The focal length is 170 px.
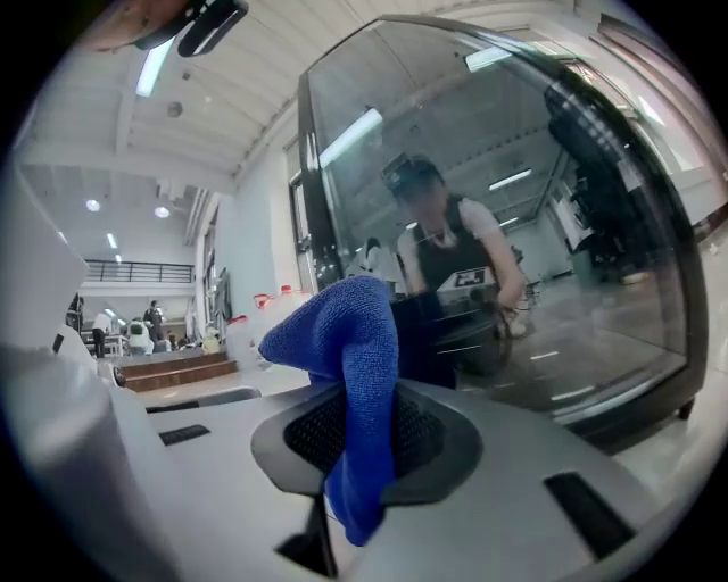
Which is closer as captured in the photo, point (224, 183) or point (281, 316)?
point (281, 316)

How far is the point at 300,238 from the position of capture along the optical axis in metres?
1.635

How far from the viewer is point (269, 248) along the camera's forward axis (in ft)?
4.710

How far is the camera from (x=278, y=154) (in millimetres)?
1691

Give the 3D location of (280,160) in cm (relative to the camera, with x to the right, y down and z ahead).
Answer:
(-112.0, -167.3, 169.7)

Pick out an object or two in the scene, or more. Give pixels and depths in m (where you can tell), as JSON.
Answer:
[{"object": "cloth", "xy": [347, 341], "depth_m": 0.088}, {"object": "glass door", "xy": [512, 227]}]

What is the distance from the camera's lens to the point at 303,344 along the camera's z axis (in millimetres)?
93

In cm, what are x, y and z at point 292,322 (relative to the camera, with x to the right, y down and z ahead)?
(-4.3, 1.6, 9.1)

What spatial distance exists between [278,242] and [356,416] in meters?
1.708

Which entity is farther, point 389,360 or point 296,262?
point 296,262

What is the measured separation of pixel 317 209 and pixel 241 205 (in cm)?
269.6

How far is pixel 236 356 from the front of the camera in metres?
1.357

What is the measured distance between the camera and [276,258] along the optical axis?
4.651 ft

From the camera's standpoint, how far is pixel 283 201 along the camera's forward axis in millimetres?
1620

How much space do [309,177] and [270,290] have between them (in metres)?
1.456

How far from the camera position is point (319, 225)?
0.205 meters

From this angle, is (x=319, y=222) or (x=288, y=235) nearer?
(x=319, y=222)

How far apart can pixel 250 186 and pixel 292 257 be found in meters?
1.395
